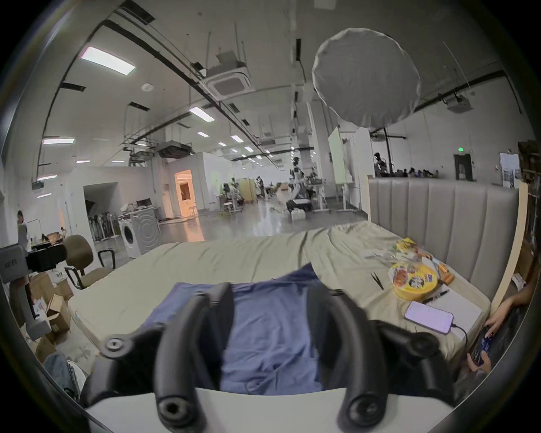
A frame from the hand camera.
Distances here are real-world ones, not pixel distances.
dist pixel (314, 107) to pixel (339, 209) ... 442 centimetres
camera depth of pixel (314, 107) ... 539 centimetres
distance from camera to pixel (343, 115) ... 107 centimetres
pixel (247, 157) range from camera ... 793 centimetres
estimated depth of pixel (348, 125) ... 598 centimetres
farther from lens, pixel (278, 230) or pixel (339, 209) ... pixel (339, 209)
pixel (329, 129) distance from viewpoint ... 551 centimetres
